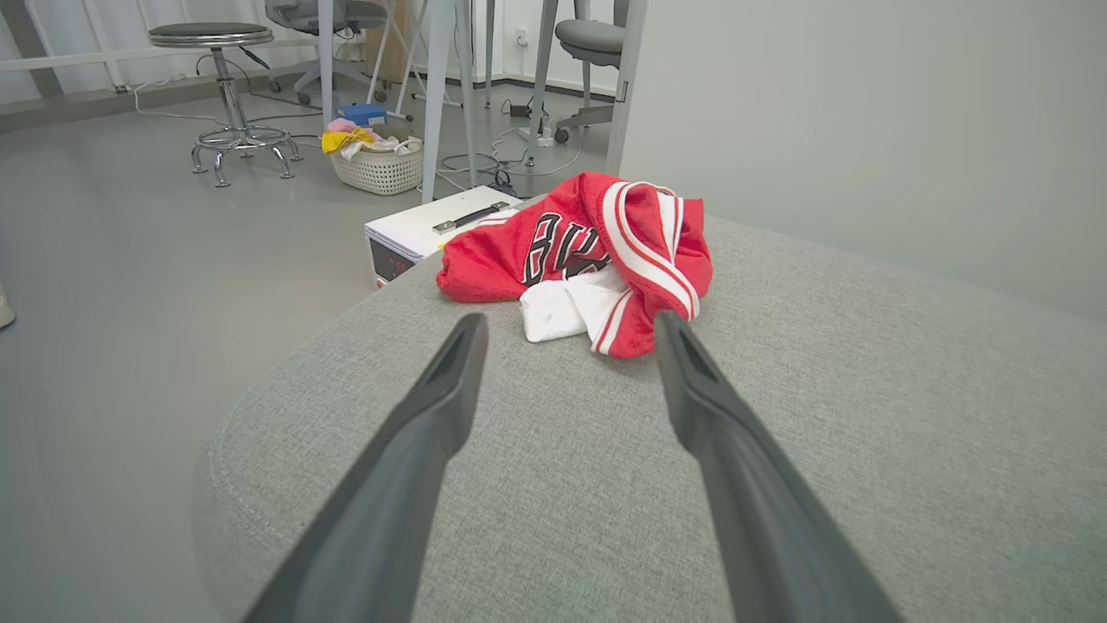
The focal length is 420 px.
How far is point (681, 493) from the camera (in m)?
0.215
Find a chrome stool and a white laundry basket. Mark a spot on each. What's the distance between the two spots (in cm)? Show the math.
Chrome stool: pixel (244, 137), depth ≈ 142.4 cm
White laundry basket: pixel (378, 171), depth ≈ 129.8 cm
Difference across the image ≈ 55.0 cm
Depth difference = 142.4 − 129.8 = 12.6 cm
Total distance = √(difference across the image² + depth difference²) = √(55.0² + 12.6²) = 56.4 cm
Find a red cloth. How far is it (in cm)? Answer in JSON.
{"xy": [605, 219], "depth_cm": 32.3}
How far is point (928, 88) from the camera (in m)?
0.530
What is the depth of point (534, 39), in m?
2.789
